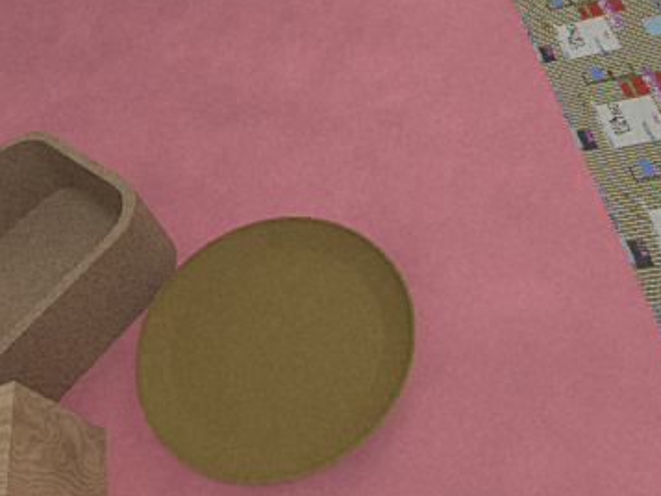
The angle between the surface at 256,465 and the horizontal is 26°.
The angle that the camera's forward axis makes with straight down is 37°.
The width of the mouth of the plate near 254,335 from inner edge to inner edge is 0.13 m.
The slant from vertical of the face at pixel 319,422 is 89°.
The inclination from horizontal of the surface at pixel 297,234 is 27°.
